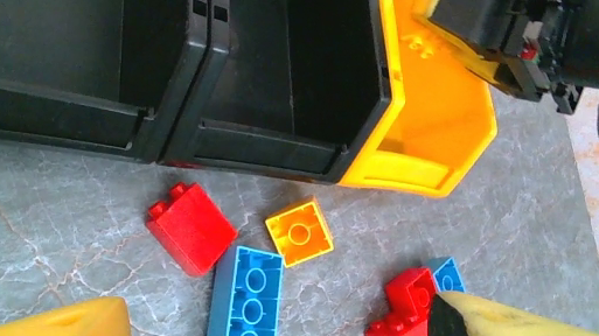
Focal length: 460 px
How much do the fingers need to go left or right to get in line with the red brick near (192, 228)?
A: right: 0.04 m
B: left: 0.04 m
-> B
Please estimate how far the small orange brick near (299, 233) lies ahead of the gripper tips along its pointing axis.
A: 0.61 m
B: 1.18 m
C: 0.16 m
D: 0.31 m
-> C
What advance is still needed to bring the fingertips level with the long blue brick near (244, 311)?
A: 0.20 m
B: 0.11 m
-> B
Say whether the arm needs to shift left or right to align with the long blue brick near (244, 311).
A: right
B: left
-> B
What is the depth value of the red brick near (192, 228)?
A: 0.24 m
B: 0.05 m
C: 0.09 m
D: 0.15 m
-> A
